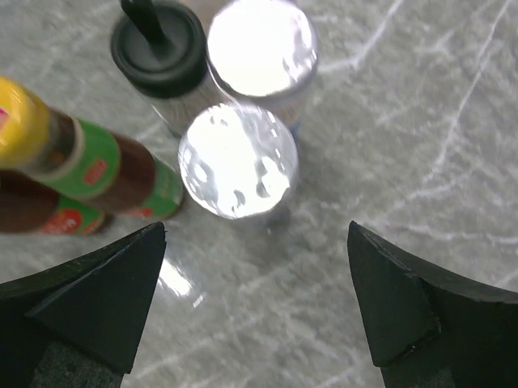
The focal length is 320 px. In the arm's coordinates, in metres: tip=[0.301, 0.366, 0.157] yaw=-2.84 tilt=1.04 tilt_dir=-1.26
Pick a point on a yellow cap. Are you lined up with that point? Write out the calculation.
Yellow cap: at (24, 113)
Spot straight below the gripper: (263, 239)
Offset right in the image ≈ -0.081 m
Offset up in the image ≈ 0.040 m
Image right, in the arm's axes = (cos(yaw), sin(yaw)) = (cos(-2.84), sin(-2.84)) = (-0.955, -0.297)
Image up, in the arm's axes = (-sin(yaw), cos(yaw)) = (0.297, -0.955)
Move = offset right · image right + offset up · image up = -0.081 · (-0.955, -0.297) + 0.040 · (0.297, -0.955) = (0.089, -0.014) m
Goal = tip + move = (0.301, 0.366) + (0.089, -0.014) = (0.390, 0.352) m
Length of the move = √(0.089² + (-0.014)²) = 0.090 m
Lined up (within 0.02 m)? 0.090 ≥ 0.02, so no
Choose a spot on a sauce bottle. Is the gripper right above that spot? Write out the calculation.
Sauce bottle: at (95, 166)
Spot straight below the gripper: (263, 239)
Offset right in the image ≈ -0.078 m
Offset up in the image ≈ 0.032 m
Image right, in the arm's axes = (cos(yaw), sin(yaw)) = (cos(-2.84), sin(-2.84)) = (-0.955, -0.297)
Image up, in the arm's axes = (-sin(yaw), cos(yaw)) = (0.297, -0.955)
Move = offset right · image right + offset up · image up = -0.078 · (-0.955, -0.297) + 0.032 · (0.297, -0.955) = (0.084, -0.007) m
Goal = tip + move = (0.301, 0.366) + (0.084, -0.007) = (0.385, 0.359) m
Length of the move = √(0.084² + (-0.007)²) = 0.084 m
Lined up (within 0.02 m)? 0.084 ≥ 0.02, so no
